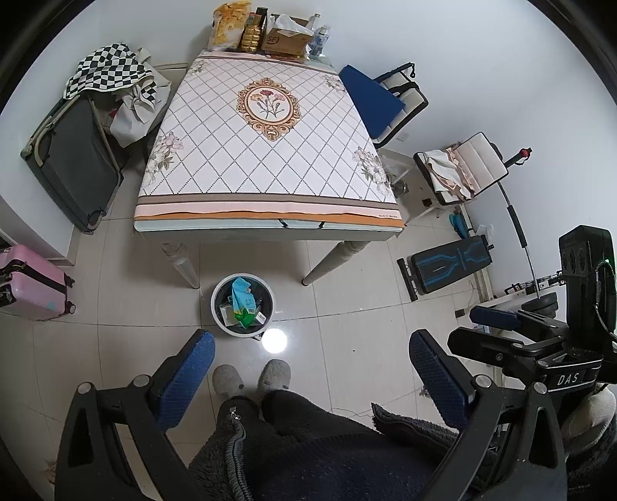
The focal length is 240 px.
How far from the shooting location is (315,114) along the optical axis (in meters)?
0.645

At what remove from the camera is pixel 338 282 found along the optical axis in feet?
3.960

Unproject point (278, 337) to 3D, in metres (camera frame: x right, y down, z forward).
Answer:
(-0.131, 0.356, 1.009)

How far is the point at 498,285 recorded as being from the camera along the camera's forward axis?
1.473 metres

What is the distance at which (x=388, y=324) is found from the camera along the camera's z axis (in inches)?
48.07

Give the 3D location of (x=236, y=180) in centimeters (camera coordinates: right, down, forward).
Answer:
(-15.2, -16.7, 47.4)

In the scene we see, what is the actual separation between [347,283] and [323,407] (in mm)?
651

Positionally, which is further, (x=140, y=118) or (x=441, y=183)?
(x=441, y=183)

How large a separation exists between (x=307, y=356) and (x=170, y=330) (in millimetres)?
627

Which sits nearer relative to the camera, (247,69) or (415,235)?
(247,69)

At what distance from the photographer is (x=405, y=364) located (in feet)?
3.834

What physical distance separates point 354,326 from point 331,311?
14.8 cm

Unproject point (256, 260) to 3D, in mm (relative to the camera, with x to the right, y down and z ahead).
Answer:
(-246, 13, 1113)

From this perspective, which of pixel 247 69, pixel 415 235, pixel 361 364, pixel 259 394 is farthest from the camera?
pixel 415 235

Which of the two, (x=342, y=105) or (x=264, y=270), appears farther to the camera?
(x=264, y=270)

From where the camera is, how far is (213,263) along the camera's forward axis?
1.036 m

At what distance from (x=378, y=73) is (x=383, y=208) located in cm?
101.6

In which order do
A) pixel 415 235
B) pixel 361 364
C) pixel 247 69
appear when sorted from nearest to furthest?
pixel 247 69 → pixel 361 364 → pixel 415 235

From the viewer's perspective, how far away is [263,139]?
539 mm

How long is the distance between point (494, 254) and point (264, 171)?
196.9 cm

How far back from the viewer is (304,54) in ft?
2.499

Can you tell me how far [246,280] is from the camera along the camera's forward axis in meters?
0.839

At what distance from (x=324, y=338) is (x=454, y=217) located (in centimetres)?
160.5
